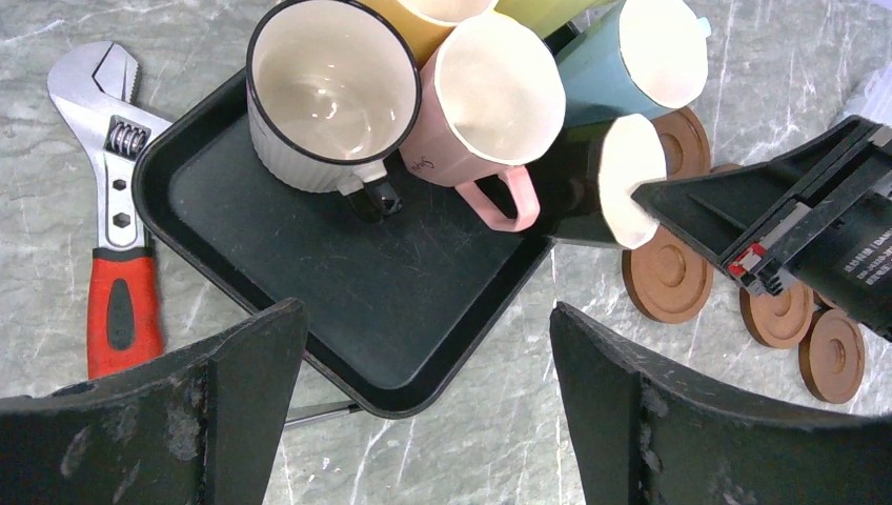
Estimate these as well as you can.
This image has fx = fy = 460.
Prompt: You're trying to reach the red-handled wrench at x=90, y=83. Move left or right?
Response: Left

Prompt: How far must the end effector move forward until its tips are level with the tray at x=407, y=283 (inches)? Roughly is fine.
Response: Approx. 5 inches

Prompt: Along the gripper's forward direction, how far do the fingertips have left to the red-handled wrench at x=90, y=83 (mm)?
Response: Approx. 157 millimeters

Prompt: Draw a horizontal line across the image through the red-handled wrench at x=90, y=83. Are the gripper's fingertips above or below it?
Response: Below

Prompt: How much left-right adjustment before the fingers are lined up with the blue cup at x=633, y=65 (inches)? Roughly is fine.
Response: 5 inches right

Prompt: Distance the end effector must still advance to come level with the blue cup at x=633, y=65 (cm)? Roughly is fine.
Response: Approx. 20 centimeters

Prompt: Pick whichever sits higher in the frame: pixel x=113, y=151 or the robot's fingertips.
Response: Pixel x=113, y=151

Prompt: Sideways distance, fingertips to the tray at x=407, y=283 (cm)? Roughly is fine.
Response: 2 centimeters left

